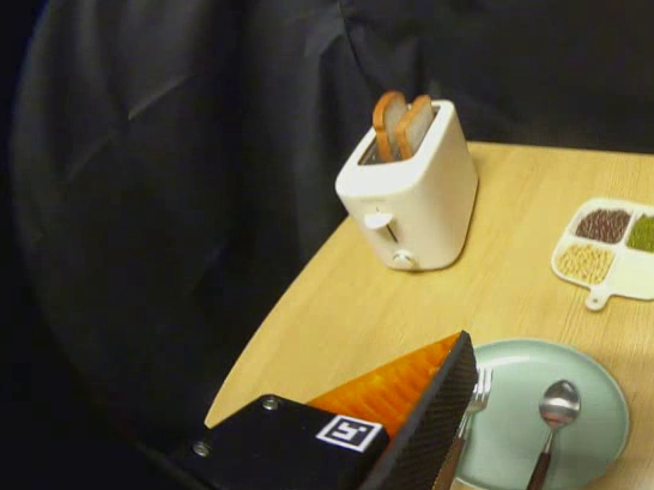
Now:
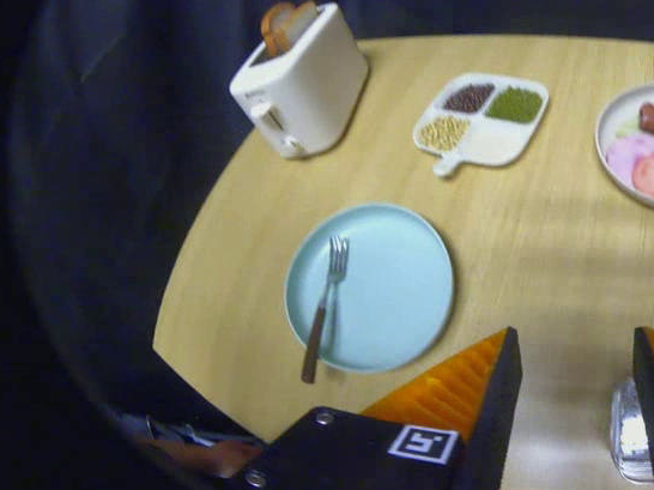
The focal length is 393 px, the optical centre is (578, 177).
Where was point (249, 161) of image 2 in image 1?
[338, 264]
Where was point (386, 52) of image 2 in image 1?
[493, 159]
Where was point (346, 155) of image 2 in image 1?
[468, 274]
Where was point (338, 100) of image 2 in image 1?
[456, 213]
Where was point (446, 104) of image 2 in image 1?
[580, 230]
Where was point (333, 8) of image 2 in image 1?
[449, 107]
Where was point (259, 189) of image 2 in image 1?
[356, 298]
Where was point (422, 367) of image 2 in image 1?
out of view
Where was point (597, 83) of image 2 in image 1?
out of view
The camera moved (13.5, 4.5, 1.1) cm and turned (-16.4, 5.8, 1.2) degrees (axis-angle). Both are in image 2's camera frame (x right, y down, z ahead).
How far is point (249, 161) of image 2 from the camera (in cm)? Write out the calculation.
Match in image 1: (338, 264)
Lens distortion: too large to triangulate
Estimated depth ~ 49.7 cm
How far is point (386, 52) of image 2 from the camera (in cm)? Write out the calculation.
Match in image 1: (493, 159)
Lens distortion: too large to triangulate
Estimated depth ~ 67.2 cm
